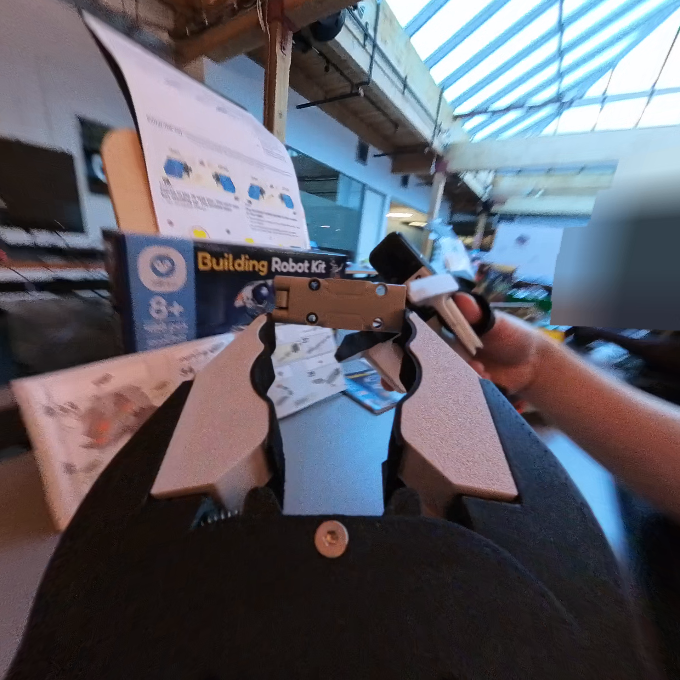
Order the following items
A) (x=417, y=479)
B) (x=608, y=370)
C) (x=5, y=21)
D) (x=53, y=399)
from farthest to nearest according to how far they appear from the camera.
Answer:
(x=5, y=21), (x=608, y=370), (x=53, y=399), (x=417, y=479)

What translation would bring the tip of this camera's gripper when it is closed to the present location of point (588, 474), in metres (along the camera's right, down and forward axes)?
(0.308, 0.180, 0.200)

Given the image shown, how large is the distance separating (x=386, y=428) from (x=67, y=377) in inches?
13.91

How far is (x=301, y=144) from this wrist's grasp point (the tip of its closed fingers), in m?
5.693

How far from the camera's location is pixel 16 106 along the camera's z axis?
9.204 feet

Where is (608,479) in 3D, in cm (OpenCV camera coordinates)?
(32.7, 16.9, 34.7)

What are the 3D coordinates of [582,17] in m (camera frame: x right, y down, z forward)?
(3.719, -4.945, 4.370)

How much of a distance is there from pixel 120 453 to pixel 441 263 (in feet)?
4.911

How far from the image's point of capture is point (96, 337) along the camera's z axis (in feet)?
7.787

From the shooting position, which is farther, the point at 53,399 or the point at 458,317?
the point at 53,399

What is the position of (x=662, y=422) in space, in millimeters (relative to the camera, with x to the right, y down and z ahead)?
(260, 67, 230)

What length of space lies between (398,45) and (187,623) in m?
5.854

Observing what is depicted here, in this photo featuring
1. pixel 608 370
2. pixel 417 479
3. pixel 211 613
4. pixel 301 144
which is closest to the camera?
pixel 211 613

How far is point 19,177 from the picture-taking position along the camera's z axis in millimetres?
1065

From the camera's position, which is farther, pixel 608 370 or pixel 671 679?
pixel 608 370

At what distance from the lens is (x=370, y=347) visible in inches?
8.21

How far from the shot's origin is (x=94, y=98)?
3196 mm

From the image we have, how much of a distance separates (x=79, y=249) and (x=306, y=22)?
297.8cm

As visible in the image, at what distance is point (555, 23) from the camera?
4.485 meters

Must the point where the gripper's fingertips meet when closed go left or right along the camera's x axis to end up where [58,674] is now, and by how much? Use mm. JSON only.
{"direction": "left", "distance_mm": 37}

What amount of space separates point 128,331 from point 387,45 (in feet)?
17.893

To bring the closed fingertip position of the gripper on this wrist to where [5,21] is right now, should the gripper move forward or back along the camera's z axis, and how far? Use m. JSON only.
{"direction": "forward", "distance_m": 2.452}

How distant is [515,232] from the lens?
353.4 centimetres

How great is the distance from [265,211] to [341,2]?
319.5cm

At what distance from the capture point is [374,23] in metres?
3.572

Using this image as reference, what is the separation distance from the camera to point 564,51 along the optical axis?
482.4 centimetres

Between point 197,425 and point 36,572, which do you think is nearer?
point 197,425
